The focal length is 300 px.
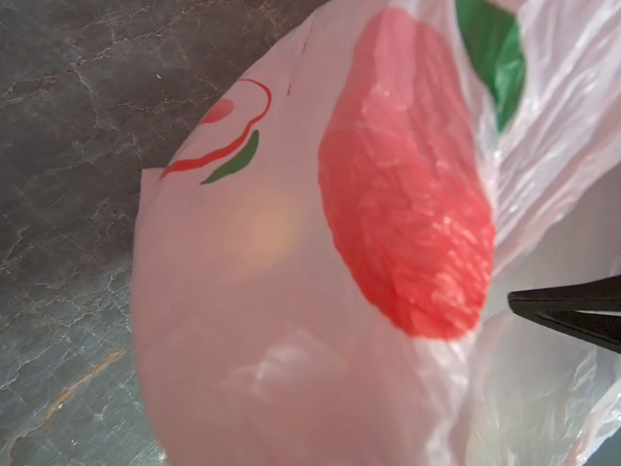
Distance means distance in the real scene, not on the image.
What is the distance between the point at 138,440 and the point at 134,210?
154 mm

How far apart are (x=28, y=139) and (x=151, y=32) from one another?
0.110 metres

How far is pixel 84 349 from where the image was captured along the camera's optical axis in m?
0.236

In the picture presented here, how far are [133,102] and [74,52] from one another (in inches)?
1.83

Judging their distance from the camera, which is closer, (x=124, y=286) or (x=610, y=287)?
(x=610, y=287)

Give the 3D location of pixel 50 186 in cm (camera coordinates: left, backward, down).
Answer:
(17.5, -23.5, -3.0)

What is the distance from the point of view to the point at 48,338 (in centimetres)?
23.3

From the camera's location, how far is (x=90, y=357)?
0.777ft

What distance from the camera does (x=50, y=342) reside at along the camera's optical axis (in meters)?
0.233

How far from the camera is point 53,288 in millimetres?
234

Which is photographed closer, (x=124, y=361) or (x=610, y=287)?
(x=610, y=287)

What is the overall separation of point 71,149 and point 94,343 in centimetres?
12.8

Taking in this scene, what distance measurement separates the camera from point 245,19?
10.31 inches

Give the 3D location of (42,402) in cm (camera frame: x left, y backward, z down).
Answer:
(17.3, -23.2, 10.4)

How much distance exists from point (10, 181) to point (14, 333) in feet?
0.306

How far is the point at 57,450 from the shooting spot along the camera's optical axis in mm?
232

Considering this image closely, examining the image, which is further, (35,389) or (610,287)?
(35,389)

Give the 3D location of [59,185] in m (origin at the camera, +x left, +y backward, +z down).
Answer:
(0.170, -0.236, -0.031)

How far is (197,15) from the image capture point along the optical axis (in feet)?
0.837

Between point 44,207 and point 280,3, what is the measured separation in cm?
23.4

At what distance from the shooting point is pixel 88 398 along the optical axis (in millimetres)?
236
